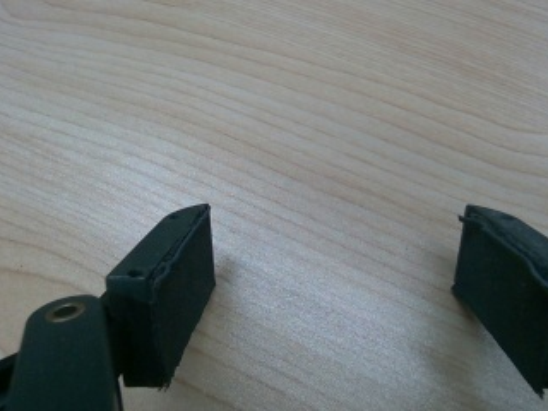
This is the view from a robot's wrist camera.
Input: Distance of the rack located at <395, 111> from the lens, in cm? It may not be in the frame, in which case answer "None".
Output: None
Input: Locate the table with one point. It may not be in the frame, in which case answer "None".
Output: <327, 103>
